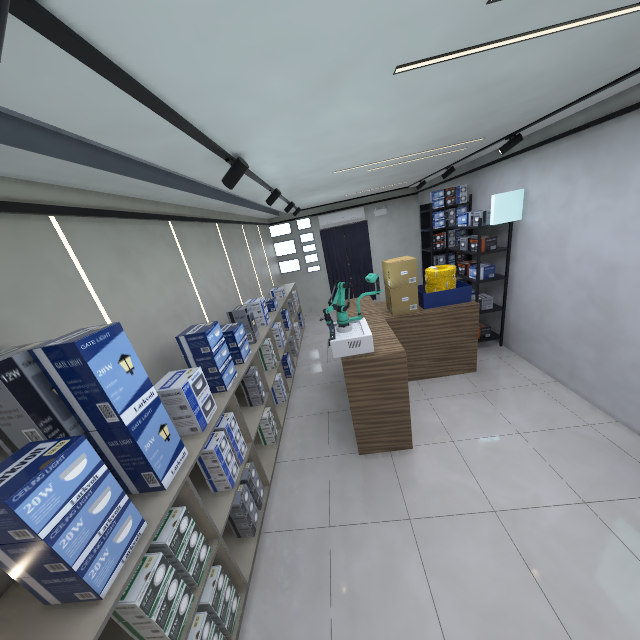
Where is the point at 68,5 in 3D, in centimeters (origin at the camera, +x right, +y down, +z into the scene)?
(-50.3, -62.9, 47.7)

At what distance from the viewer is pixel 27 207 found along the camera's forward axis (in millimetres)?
1120

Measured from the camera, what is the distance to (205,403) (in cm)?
153.3

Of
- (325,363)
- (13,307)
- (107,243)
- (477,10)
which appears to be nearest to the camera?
(477,10)

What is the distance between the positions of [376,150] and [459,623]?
311.3 cm

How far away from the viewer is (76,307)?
50.49 inches

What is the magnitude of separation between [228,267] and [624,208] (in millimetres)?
3854

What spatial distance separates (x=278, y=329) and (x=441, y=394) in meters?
2.268

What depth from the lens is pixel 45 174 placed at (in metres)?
1.143

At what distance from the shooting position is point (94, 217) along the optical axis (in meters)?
1.470

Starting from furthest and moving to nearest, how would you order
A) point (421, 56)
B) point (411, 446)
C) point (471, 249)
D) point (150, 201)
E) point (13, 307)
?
point (471, 249) > point (411, 446) > point (150, 201) > point (13, 307) > point (421, 56)

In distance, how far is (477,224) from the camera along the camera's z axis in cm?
304.9

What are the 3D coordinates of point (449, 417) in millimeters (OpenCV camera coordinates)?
(1375, 1035, 2532)

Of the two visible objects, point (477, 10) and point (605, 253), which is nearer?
point (477, 10)

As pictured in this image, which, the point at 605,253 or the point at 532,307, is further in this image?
the point at 532,307

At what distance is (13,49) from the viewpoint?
541 mm

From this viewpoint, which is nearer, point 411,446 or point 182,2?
point 182,2

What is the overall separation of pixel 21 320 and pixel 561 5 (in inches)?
91.74

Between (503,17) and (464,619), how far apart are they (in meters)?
2.649

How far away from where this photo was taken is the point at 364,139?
5.346ft

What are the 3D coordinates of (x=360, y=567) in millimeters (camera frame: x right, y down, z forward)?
(267, 1629, 1570)

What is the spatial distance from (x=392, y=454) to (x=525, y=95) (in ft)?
9.230

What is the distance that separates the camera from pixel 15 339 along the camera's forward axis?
102.4 centimetres
